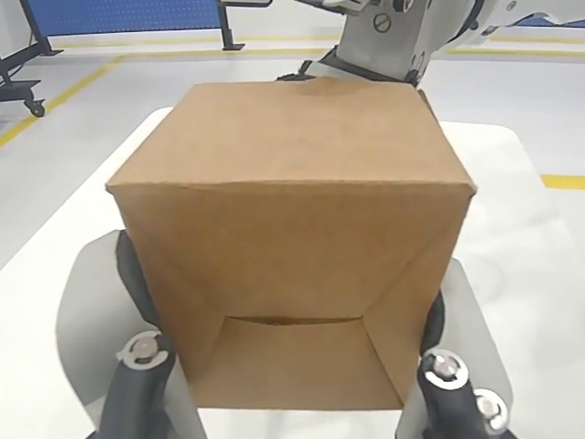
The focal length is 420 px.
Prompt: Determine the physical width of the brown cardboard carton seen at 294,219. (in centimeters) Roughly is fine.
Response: 8

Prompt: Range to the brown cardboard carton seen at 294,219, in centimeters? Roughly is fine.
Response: 9

